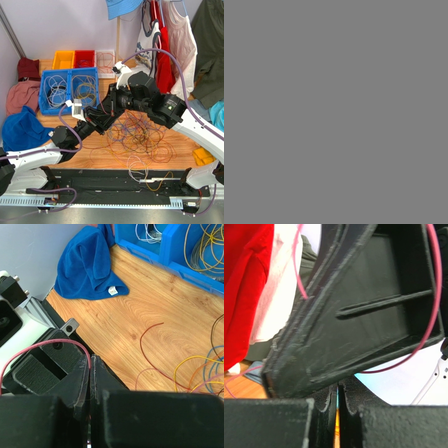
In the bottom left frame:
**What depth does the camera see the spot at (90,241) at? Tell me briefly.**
21.6 inches from the camera.

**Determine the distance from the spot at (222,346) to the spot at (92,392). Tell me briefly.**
Estimated: 16.0 inches.

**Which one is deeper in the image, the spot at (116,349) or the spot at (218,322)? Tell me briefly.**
I'd go with the spot at (116,349).

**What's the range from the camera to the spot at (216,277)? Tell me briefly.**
Looks like 17.3 inches.

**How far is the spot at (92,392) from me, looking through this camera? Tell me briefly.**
Estimated at 3.1 inches.

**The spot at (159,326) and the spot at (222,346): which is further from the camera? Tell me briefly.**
It would be the spot at (159,326).

